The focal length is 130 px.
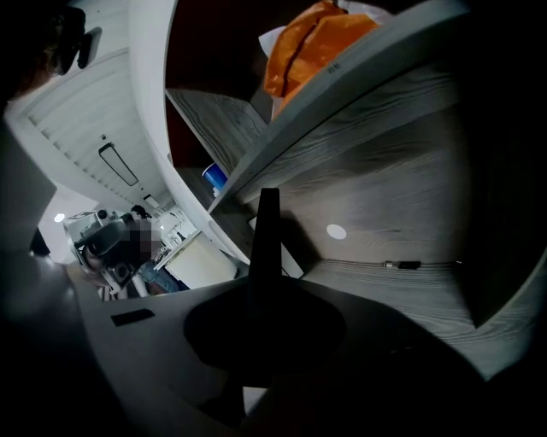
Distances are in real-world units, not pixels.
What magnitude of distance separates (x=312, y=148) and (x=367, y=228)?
190mm

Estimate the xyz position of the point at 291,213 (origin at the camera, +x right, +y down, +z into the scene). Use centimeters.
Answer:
(5.3, -0.4, 36.3)

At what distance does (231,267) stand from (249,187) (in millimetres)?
1603

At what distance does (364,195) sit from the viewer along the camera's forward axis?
0.20 metres

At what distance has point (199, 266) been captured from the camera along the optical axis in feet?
2.86

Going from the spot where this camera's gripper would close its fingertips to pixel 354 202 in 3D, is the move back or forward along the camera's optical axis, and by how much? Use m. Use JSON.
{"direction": "forward", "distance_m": 0.111}

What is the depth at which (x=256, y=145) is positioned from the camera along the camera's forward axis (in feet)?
0.34

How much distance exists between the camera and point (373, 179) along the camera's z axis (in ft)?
0.55

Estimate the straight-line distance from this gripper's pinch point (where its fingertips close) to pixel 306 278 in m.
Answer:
0.32

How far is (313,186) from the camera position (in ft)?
0.84

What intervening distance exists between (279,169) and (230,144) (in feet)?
0.38

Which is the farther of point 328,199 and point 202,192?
point 202,192

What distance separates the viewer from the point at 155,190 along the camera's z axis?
2.90 m

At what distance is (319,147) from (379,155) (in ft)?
0.30

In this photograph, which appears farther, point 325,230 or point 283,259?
point 283,259

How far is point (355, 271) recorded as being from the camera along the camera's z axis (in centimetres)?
28.6

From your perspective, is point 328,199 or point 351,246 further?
point 351,246

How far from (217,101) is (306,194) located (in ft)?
0.83

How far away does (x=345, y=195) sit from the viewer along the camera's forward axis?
22.1 cm

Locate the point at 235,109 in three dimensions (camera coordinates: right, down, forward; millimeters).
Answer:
(-66, -190, 190)

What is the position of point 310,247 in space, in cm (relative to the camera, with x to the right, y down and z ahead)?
(12.6, 10.5, 40.6)

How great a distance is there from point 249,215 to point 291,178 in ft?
0.95

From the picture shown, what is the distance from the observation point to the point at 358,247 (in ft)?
0.90

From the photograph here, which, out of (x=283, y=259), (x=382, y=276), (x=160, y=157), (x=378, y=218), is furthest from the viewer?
(x=160, y=157)

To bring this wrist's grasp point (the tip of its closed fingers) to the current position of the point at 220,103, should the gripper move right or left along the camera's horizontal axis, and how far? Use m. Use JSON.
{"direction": "left", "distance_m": 0.084}

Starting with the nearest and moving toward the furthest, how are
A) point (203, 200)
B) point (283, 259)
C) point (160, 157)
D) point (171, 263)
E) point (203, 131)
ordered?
point (203, 131)
point (283, 259)
point (203, 200)
point (171, 263)
point (160, 157)

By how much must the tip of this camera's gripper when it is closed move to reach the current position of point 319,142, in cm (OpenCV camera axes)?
(7.9, -16.6, 7.1)
